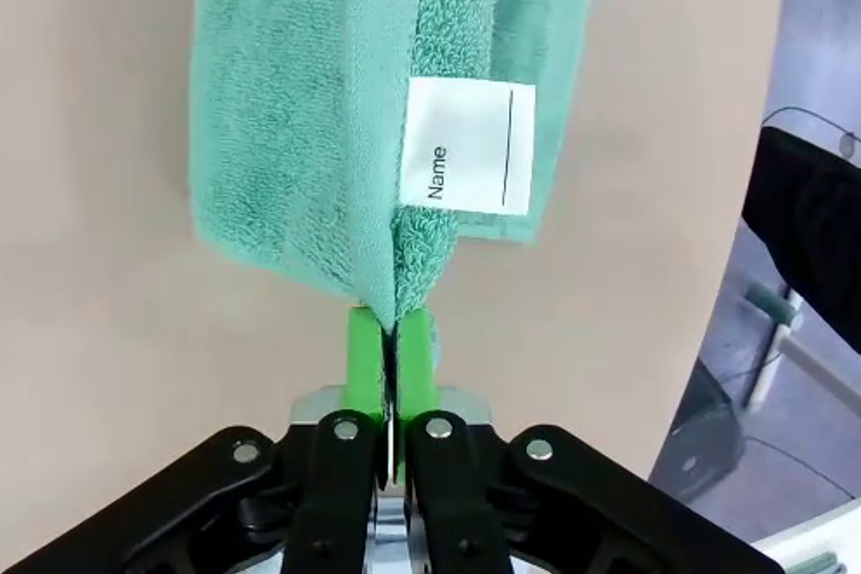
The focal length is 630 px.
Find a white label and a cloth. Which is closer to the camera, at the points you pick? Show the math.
White label: at (470, 125), depth ≈ 13.7 cm
Cloth: at (835, 233), depth ≈ 59.1 cm
Compare the depths: 13.7 < 59.1
Closer: white label
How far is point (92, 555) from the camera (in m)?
0.08
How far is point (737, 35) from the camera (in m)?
0.29
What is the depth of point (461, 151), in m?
0.14
